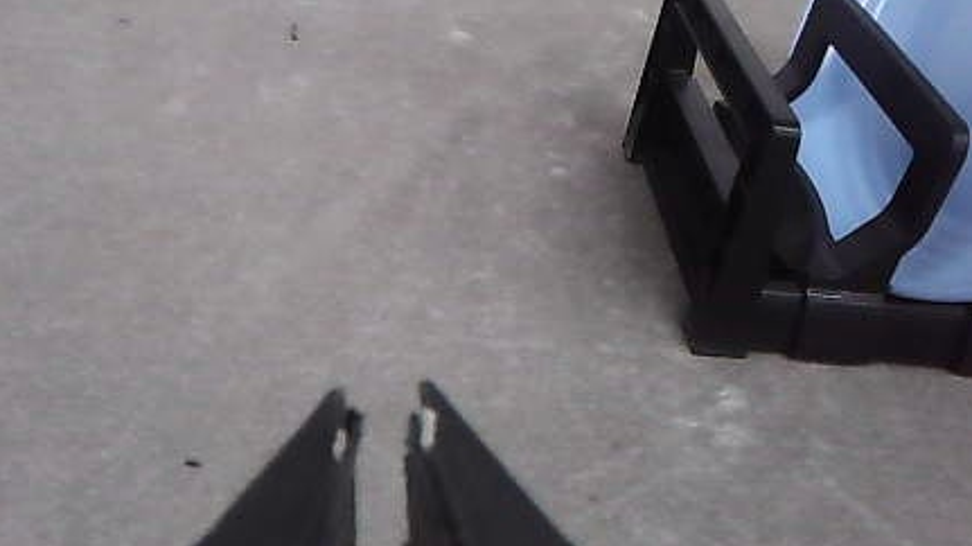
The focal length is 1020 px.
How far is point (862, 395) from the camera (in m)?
0.302
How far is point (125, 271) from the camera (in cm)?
31.6
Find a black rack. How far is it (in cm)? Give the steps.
Location: (772, 283)
Edges: (841, 362), (868, 16)
Apparent size = √((868 - 841)² + (362 - 16)²) = 347 px
True size ≈ 11.3 cm
Distance = focal length × true size / apparent size = 1020 × 11.3 / 347 = 33.2 cm
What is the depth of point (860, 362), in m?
0.312
